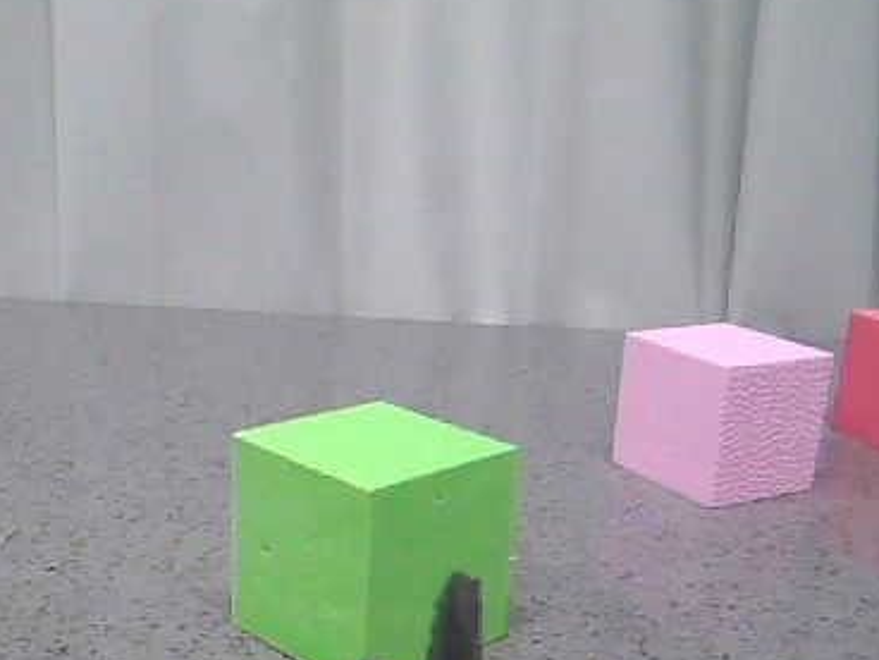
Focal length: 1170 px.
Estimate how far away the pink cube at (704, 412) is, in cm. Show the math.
True span ≈ 8.5 cm
Endpoints: (619, 398), (819, 431)
Span in pixels = √((819 - 619)² + (431 - 398)²) = 203 px
Distance = focal length × true span / span in pixels = 1170 × 8.5 / 203 = 49.0 cm
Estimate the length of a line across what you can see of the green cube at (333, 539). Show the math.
True span ≈ 8.2 cm
Endpoints: (236, 538), (513, 542)
Span in pixels = √((513 - 236)² + (542 - 538)²) = 277 px
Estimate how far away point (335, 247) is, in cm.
78.4
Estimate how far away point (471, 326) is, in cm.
78.7
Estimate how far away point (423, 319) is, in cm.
80.1
